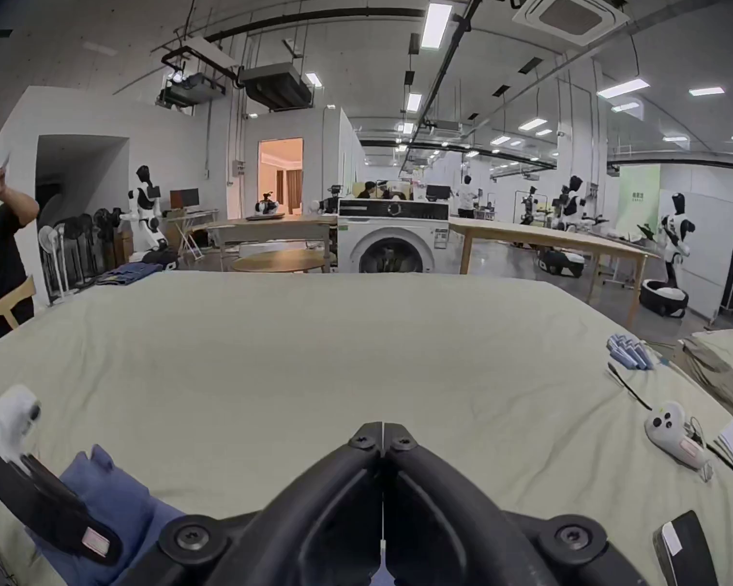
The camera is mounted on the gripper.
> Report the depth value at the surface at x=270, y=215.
approx. 1.60 m
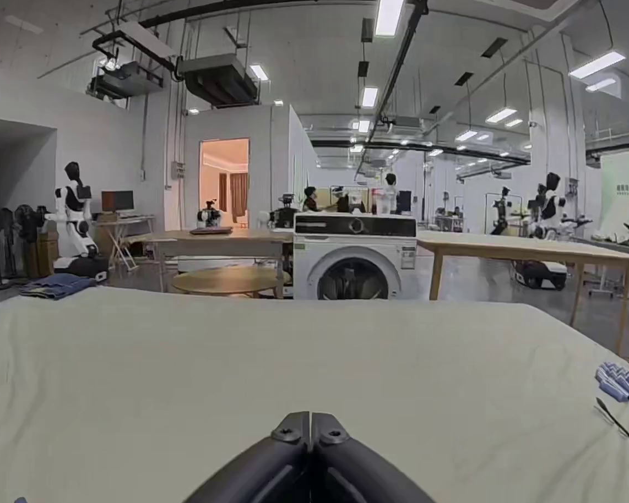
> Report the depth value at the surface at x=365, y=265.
approx. 1.51 m
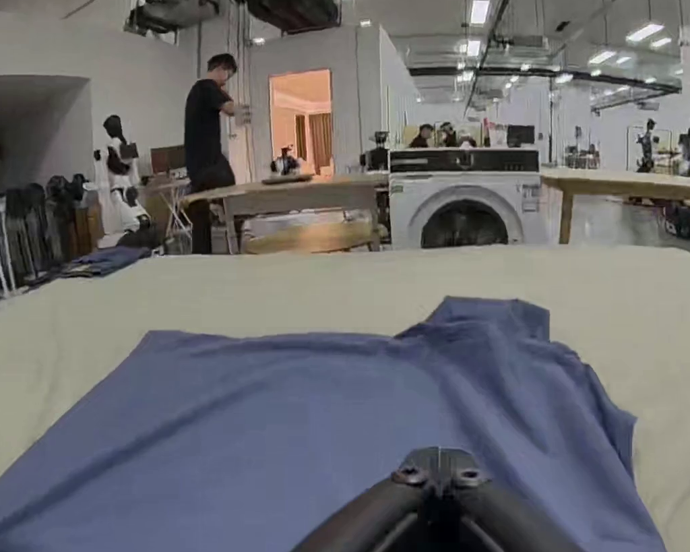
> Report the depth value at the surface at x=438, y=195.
approx. 1.40 m
